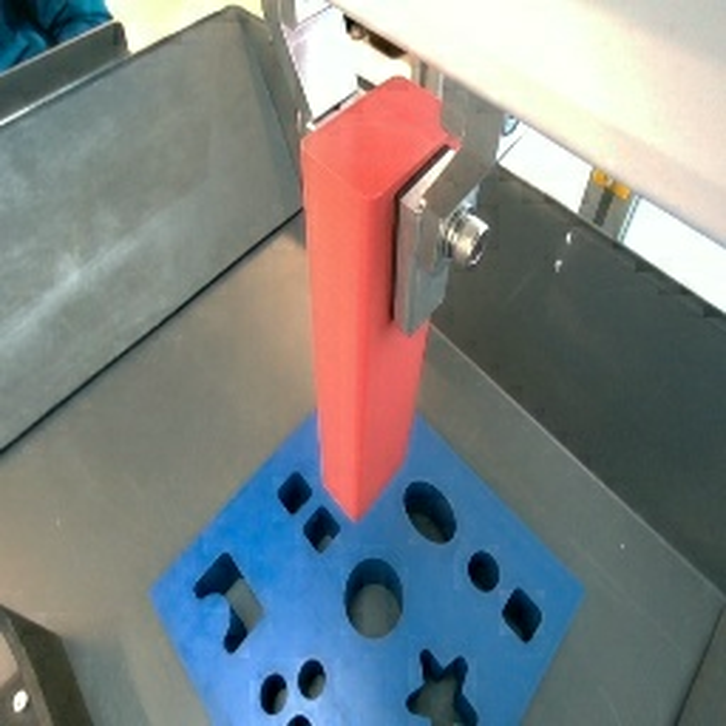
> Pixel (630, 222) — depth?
392 millimeters.
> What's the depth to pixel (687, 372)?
Looks like 326 millimeters.
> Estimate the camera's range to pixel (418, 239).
Approximately 114 millimeters.
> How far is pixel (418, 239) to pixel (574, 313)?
Looks like 314 millimeters.
